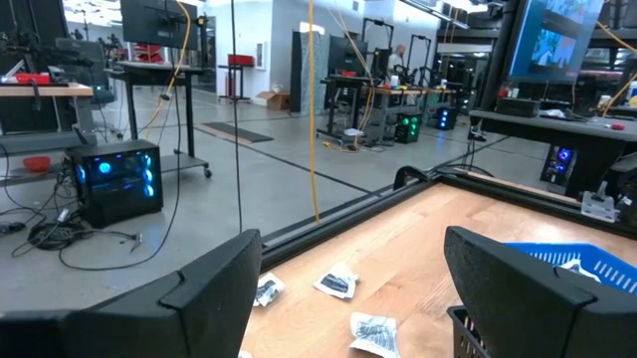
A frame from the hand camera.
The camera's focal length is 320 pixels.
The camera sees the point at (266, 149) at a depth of 328 centimeters.
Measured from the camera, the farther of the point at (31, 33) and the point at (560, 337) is the point at (31, 33).
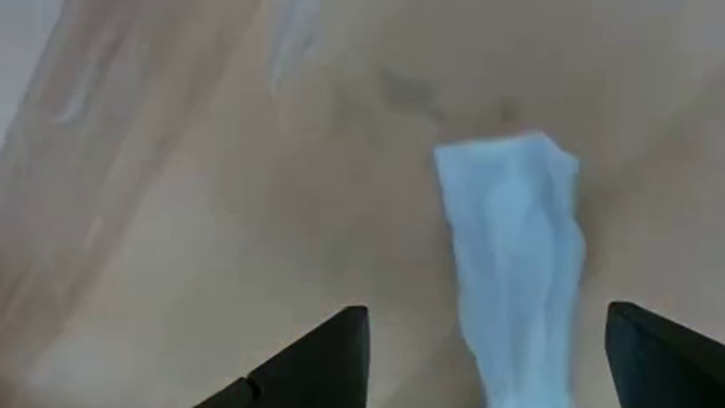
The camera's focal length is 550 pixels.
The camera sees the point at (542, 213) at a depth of 10 centimeters.
